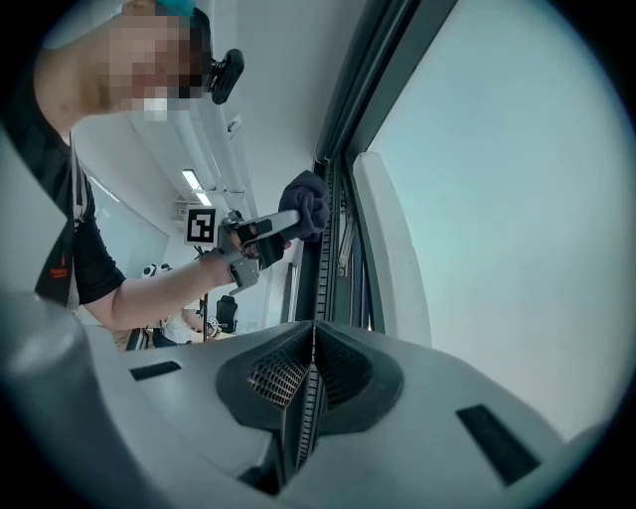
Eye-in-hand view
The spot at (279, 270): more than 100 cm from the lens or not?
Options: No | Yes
Yes

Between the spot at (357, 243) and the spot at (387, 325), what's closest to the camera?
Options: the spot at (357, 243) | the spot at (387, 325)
the spot at (387, 325)

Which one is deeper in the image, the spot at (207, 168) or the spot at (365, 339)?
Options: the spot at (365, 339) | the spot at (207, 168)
the spot at (207, 168)

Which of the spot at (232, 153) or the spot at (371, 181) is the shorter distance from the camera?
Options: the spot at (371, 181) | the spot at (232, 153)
the spot at (371, 181)

